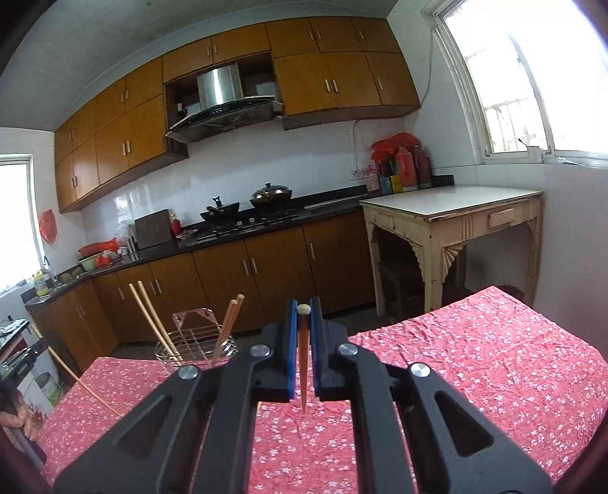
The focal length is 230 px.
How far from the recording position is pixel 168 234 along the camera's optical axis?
5.891ft

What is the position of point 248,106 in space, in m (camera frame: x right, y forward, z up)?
(-0.367, 1.321, 0.944)

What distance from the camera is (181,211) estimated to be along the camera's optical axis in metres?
1.838

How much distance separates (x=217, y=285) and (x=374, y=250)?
3.345ft

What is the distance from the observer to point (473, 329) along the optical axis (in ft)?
1.188

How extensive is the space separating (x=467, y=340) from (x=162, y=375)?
65.3 cm

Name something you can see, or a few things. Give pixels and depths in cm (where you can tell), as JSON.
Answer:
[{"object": "pale side table", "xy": [452, 213], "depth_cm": 62.3}, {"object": "wire holder", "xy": [198, 342]}]

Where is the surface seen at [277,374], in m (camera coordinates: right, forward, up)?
(-0.009, 0.071, -0.043)

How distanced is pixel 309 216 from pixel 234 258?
53.5 cm

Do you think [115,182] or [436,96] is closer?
[436,96]

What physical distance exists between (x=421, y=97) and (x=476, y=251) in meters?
1.242

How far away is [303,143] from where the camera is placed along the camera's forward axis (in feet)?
5.893

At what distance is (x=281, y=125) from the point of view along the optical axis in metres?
1.746

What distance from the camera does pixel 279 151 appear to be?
179.6 centimetres

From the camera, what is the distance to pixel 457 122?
113.2 centimetres

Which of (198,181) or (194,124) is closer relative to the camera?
(194,124)

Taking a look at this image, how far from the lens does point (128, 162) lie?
1.359 m

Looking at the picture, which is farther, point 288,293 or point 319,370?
point 288,293
